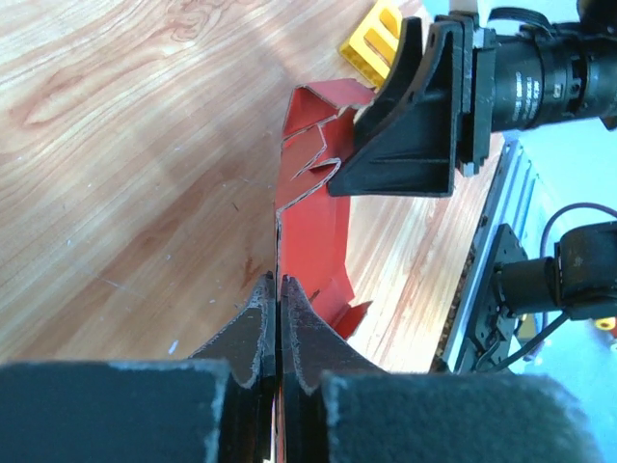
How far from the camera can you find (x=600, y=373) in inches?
27.19

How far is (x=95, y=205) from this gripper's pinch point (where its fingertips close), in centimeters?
14.2

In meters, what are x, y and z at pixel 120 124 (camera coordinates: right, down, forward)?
(-0.117, -0.066, 0.252)

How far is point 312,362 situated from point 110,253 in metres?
0.191

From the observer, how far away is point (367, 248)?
38.3cm

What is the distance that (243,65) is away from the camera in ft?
1.102

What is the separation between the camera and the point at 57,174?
0.221 meters

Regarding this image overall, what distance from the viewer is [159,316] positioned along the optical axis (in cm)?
24.0

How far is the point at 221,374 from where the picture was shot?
33 millimetres

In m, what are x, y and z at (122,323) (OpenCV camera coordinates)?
(-0.103, 0.051, 0.225)

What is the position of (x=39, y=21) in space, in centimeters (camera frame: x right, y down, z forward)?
(-15.8, -12.3, 23.4)

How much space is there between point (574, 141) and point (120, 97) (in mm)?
692

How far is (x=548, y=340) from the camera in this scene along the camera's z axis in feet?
1.902

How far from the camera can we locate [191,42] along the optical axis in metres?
0.306

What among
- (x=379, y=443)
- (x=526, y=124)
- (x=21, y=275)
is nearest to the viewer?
(x=379, y=443)

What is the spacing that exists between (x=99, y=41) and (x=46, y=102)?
59 mm

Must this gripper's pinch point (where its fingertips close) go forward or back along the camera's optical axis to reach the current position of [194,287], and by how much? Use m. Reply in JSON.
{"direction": "forward", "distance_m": 0.110}

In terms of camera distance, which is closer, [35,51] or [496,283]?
[35,51]

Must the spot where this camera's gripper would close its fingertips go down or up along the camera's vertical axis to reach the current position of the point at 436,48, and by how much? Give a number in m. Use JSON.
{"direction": "up", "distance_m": 0.117}

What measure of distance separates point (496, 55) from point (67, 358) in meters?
0.293

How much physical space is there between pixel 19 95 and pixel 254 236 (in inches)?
6.47

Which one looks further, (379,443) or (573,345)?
(573,345)

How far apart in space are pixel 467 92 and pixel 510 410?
24.0cm

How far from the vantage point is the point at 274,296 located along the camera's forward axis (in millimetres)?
120

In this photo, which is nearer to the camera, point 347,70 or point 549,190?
point 347,70

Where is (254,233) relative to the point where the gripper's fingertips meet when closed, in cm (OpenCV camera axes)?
(-2.9, -1.7, 15.2)

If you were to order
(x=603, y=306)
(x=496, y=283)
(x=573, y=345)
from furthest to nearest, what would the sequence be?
(x=573, y=345), (x=496, y=283), (x=603, y=306)
